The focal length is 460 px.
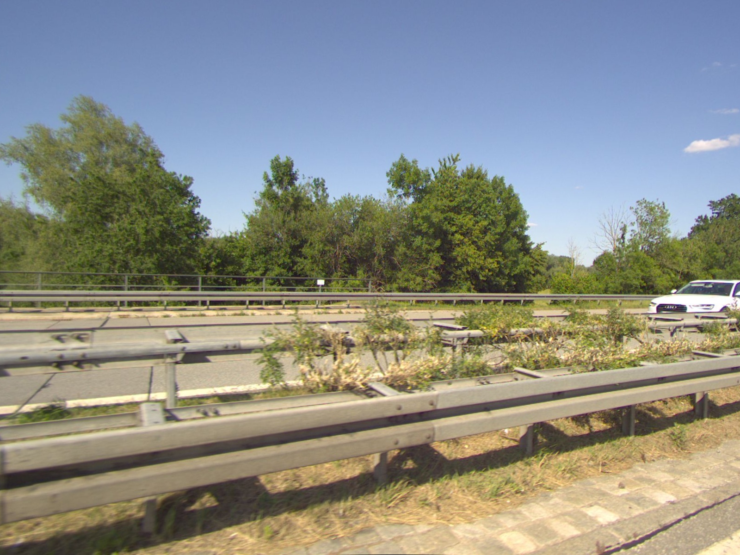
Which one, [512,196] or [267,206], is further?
[512,196]

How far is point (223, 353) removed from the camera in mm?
4007

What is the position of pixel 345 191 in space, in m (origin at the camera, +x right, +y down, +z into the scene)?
(-1.71, -5.78, 32.05)

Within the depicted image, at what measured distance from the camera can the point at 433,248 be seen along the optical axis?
111 ft

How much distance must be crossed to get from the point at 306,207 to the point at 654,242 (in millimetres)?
55264

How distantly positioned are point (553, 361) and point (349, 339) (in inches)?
79.5

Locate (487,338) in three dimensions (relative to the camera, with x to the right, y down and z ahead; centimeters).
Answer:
(131, 65, 499)

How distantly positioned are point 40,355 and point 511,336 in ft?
12.9

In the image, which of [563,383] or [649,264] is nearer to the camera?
[563,383]

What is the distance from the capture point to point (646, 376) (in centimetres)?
374

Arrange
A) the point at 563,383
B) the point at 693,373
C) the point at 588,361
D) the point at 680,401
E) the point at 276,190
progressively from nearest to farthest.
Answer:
the point at 563,383 → the point at 588,361 → the point at 693,373 → the point at 680,401 → the point at 276,190

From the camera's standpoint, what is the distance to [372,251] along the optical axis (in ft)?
111

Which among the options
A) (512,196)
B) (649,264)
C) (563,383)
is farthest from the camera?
(649,264)

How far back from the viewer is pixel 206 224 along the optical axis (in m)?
30.7

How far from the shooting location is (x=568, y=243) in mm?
54438

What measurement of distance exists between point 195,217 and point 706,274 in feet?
257

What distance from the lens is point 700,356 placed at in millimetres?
4626

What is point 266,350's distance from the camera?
386 centimetres

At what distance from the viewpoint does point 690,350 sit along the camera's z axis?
4.73 meters

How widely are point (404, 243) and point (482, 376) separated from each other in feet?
105

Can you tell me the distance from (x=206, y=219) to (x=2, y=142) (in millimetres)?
14595

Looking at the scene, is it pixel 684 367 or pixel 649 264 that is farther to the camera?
pixel 649 264

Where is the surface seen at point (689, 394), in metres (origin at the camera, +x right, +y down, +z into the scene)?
(3.50, 1.23, 4.78)
